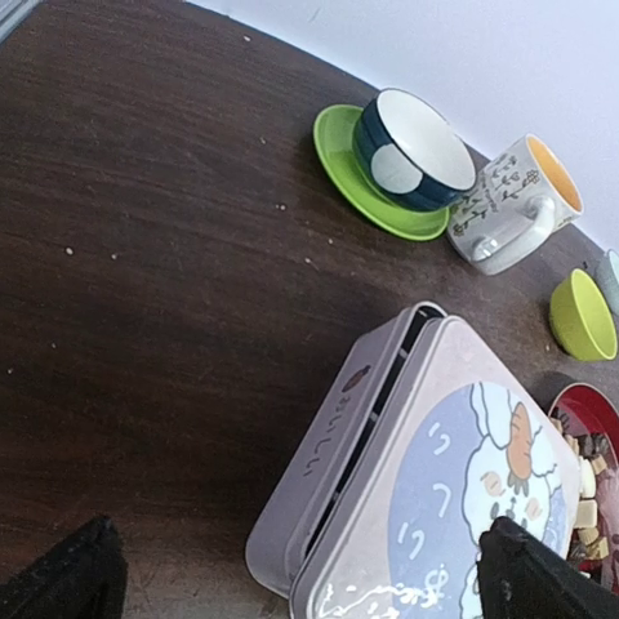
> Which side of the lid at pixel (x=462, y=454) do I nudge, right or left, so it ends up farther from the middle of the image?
Left.
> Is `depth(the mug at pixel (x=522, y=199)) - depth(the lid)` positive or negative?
Positive.
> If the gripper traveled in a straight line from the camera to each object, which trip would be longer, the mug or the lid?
The mug.
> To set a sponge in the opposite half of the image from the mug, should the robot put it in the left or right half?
Left.
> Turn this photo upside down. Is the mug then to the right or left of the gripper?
Left.
